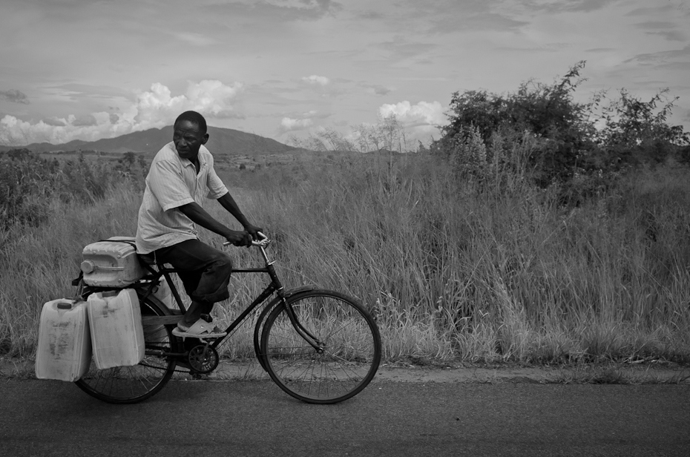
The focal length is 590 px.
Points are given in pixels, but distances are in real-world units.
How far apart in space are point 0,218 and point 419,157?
6.37 meters

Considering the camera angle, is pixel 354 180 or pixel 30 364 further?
pixel 354 180

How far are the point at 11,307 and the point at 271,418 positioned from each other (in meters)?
3.67

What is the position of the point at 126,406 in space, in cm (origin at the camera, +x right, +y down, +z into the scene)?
(-159, 129, 425)

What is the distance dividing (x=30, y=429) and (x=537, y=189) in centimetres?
721

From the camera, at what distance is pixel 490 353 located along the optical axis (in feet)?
16.9

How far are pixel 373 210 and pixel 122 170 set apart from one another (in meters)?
9.08

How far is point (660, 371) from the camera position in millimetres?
4934

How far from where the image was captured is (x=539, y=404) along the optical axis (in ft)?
13.7

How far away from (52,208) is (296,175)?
395 cm

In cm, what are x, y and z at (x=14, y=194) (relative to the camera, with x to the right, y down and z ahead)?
(-530, -55, 939)

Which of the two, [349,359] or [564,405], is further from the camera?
[349,359]

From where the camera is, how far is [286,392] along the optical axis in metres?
4.38

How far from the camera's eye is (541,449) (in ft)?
11.5

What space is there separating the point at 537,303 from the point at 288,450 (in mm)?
3445

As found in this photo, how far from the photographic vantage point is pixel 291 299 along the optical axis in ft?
14.0

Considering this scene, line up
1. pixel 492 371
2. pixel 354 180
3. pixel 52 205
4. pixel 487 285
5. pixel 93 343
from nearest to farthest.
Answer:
1. pixel 93 343
2. pixel 492 371
3. pixel 487 285
4. pixel 354 180
5. pixel 52 205

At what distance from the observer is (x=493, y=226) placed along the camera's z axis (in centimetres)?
658

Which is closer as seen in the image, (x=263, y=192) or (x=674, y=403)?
(x=674, y=403)

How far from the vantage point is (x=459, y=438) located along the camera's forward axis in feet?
12.0

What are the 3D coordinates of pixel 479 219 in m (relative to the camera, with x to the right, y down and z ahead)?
(1.52, -0.10, 6.61)

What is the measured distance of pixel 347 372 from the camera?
4816mm

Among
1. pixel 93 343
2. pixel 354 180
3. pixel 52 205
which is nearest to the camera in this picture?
pixel 93 343
